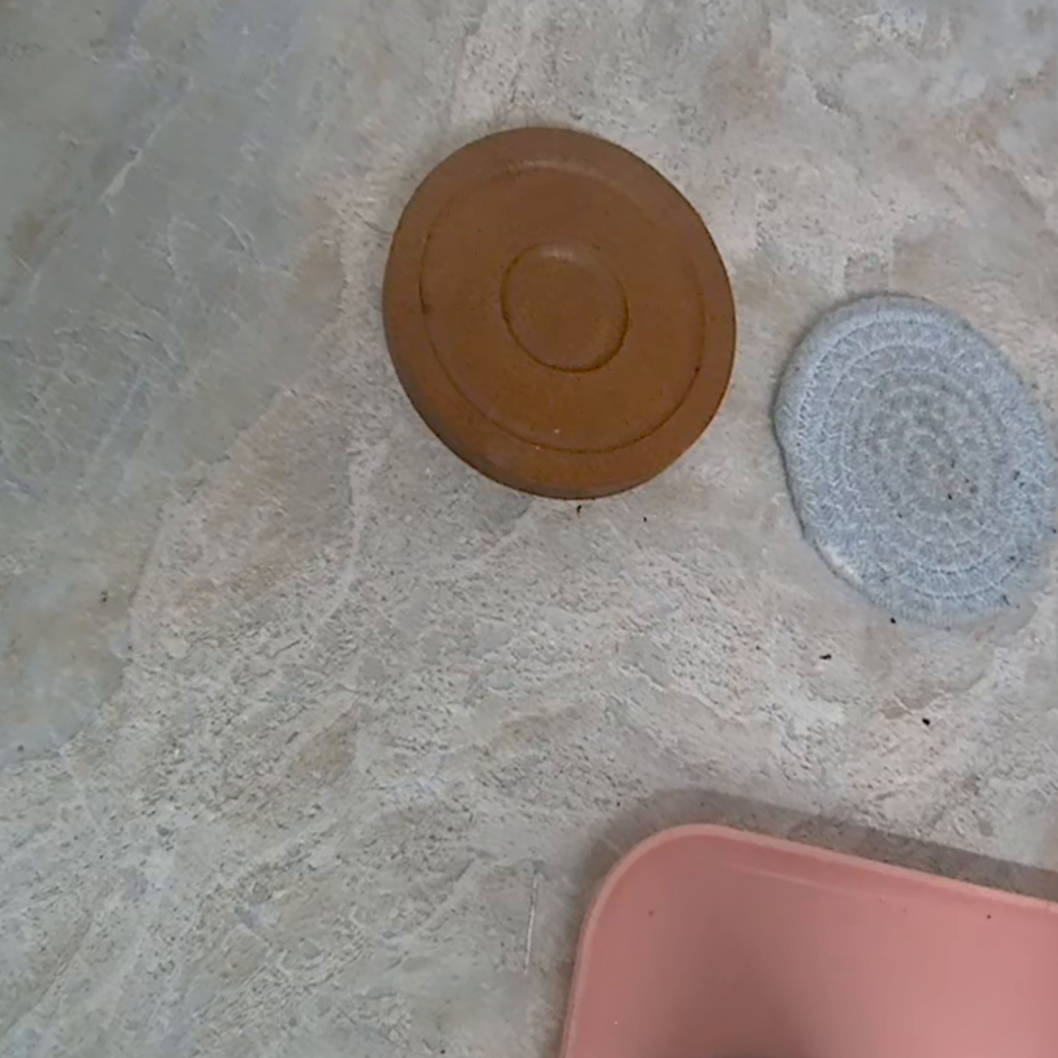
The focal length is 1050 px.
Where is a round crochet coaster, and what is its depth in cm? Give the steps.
Location: (899, 415)
Endpoints: (874, 296), (961, 621)
Span in the image = √((961 − 874)² + (621 − 296)²) = 336 px
Real span ≈ 10.6 cm
Distance from the camera = focal length × real span / span in the image = 1050 × 10.6 / 336 = 33.1 cm
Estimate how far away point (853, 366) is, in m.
0.346
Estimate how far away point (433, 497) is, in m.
0.296
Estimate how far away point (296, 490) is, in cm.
28.4
